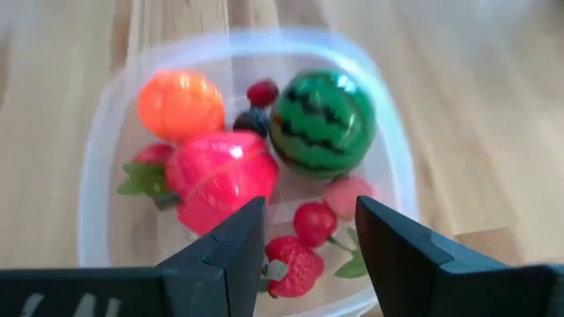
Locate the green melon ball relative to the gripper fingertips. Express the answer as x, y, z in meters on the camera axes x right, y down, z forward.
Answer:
0.007, -0.036, 0.030
